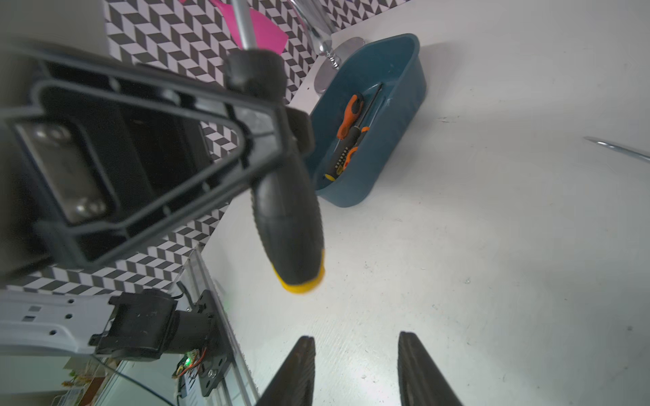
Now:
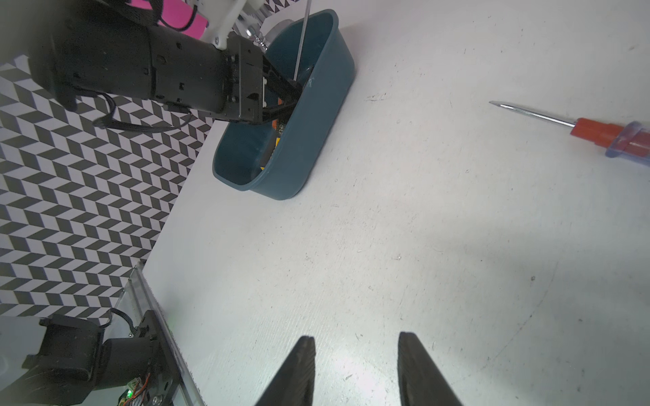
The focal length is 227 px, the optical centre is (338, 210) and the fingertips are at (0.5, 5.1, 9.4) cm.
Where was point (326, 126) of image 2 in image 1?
[393, 142]
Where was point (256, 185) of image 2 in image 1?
[323, 191]
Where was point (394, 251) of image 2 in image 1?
[462, 274]
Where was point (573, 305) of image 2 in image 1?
out of view
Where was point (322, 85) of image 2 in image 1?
[397, 106]
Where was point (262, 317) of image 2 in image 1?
[316, 316]
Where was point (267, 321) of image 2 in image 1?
[321, 320]
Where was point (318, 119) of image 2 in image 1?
[388, 136]
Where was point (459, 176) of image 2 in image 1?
[541, 208]
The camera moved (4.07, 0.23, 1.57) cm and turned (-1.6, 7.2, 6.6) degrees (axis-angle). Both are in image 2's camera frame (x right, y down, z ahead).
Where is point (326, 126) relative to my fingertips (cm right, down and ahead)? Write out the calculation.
In image 1: (393, 142)
Lens distortion: small
With the camera's turn undone = (393, 142) rotated by (1.6, -7.2, -6.6) degrees = (356, 132)
Parallax in x = 356 - 326 = 30 px
Pixels from centre = 356 - 338 = 18 px
Depth = (focal length * move right - pixels from centre * move ahead) / parallax = (227 * 4.07 - 18 * 1.57) / 30 = (923.89 - 28.26) / 30 = 895.63 / 30 = 29.9 cm
Right of the camera: about -1.6 cm
Down from the camera: about -10.4 cm
From the fingertips = (right, down, depth) - fingertips = (-1.6, -10.4, 29.9) - (0.5, 5.1, 9.4) = (-2.1, -15.5, 20.5) cm
Would closing now pinch that exact spot? no
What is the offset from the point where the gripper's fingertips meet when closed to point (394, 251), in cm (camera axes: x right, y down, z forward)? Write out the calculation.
In image 1: (462, 274)
Lens distortion: small
With the camera's turn undone = (462, 274) rotated by (1.6, -7.2, -6.6) degrees = (432, 252)
Parallax in x = 432 - 394 = 38 px
Pixels from centre = 432 - 338 = 94 px
Depth = (focal length * move right - pixels from centre * move ahead) / parallax = (227 * 4.07 - 94 * 1.57) / 38 = (923.89 - 147.58) / 38 = 776.31 / 38 = 20.4 cm
Right of the camera: about 5.0 cm
Down from the camera: about 3.4 cm
From the fingertips = (right, down, depth) - fingertips = (5.0, 3.4, 20.4) - (0.5, 5.1, 9.4) = (4.5, -1.7, 11.0) cm
Would closing now pinch that exact spot? no
